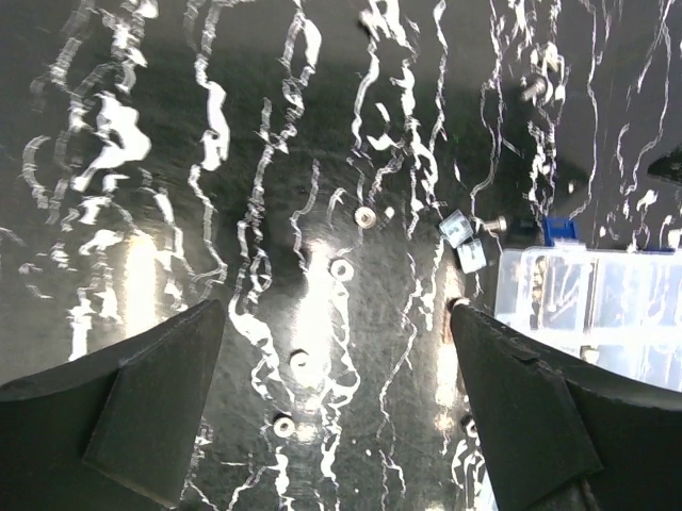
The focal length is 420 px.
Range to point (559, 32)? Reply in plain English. The estimated depth of point (559, 32) from the camera is 312 millimeters.
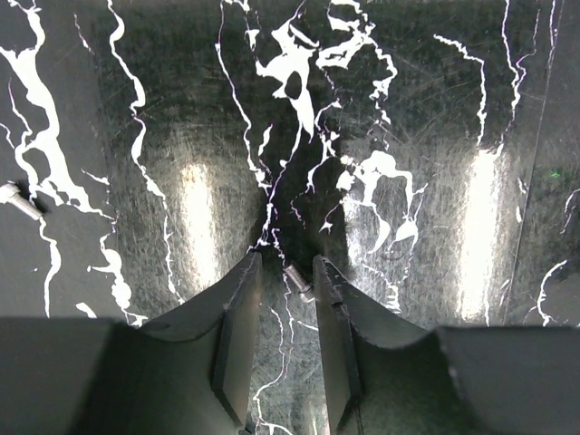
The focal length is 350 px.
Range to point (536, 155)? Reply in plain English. The estimated depth of point (536, 155) from the camera is 139 millimeters.
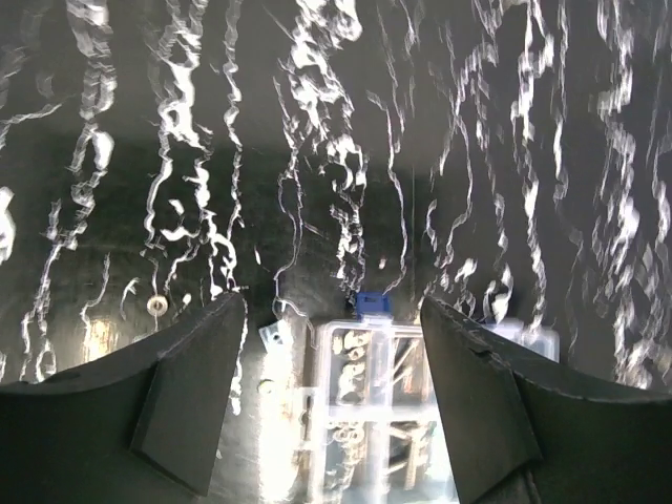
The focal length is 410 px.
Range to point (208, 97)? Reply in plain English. The estimated depth of point (208, 97) from the camera is 314 millimeters.
